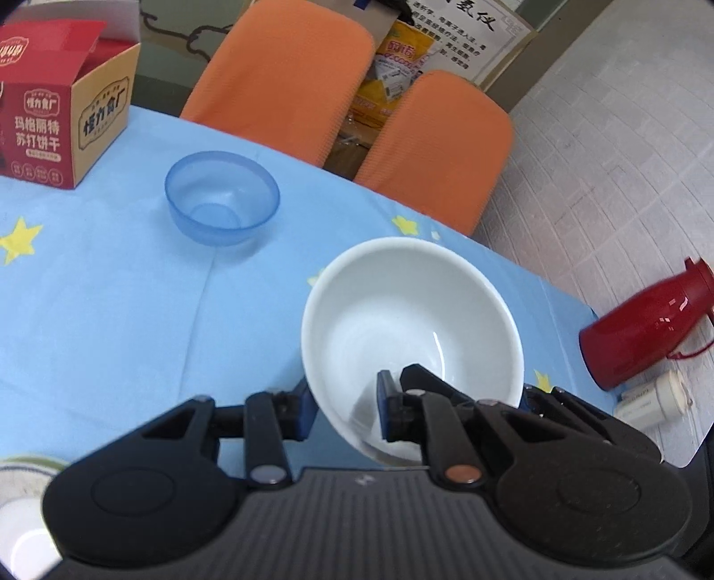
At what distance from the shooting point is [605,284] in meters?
0.62

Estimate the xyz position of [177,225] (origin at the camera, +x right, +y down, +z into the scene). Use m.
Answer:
(-0.152, -0.057, 0.230)

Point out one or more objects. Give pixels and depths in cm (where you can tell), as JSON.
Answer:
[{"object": "cracker box", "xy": [63, 130]}, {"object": "blue-clothed desk", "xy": [112, 312], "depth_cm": 18.4}]

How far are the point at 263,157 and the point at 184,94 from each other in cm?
118.9

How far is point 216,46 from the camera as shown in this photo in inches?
36.20

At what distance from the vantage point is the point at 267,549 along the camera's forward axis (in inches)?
1.55

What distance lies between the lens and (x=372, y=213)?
397mm

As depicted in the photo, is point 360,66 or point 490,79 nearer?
point 360,66

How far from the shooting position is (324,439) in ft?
0.72

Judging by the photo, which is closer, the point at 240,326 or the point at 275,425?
the point at 275,425

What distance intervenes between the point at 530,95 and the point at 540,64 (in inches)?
5.82

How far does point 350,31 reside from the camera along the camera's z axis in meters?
0.57

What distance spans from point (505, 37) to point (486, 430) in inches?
52.70

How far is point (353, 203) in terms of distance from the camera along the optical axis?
389mm

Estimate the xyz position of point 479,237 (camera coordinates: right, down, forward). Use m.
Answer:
(0.386, -0.207, 1.108)

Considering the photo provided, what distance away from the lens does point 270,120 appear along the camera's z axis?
2.231 ft

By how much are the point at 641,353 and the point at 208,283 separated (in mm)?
632
